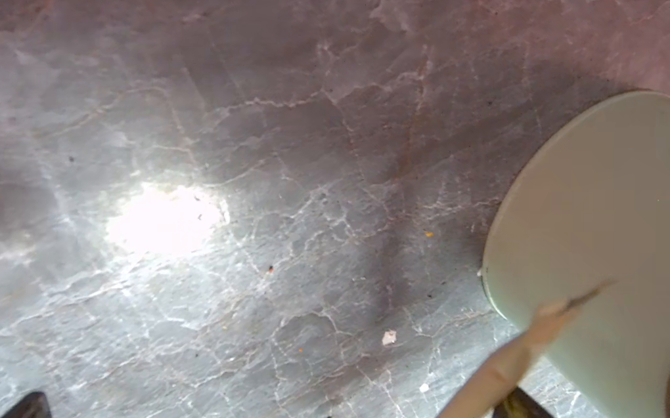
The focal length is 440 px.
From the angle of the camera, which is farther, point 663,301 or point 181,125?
point 663,301

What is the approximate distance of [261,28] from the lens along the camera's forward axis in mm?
107

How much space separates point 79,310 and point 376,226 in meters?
0.097

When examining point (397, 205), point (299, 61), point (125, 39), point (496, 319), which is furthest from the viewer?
point (496, 319)

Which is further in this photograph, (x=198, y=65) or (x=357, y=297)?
(x=357, y=297)

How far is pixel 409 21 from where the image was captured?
124mm

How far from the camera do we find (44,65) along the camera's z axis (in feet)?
0.294

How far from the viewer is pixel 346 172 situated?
0.463ft

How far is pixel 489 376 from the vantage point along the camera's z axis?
0.341 feet

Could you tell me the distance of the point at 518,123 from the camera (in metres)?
0.162

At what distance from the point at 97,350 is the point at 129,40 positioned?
91 millimetres

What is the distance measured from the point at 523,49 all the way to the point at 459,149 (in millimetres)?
35

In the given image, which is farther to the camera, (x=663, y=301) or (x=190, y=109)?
(x=663, y=301)

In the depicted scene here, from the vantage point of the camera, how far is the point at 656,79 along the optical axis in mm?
182

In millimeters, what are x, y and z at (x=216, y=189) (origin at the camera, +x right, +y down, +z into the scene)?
(-35, -5, 124)

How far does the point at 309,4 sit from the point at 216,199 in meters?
0.057

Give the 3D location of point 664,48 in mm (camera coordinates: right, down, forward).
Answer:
(118, -56, 175)

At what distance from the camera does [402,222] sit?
0.162 metres

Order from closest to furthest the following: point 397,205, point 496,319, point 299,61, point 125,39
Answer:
point 125,39 < point 299,61 < point 397,205 < point 496,319

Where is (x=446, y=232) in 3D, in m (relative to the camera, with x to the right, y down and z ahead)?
(0.040, 0.007, 0.175)

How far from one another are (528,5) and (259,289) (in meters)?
0.119

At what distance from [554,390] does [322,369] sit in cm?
15.6

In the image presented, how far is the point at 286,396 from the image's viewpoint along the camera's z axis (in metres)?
0.182
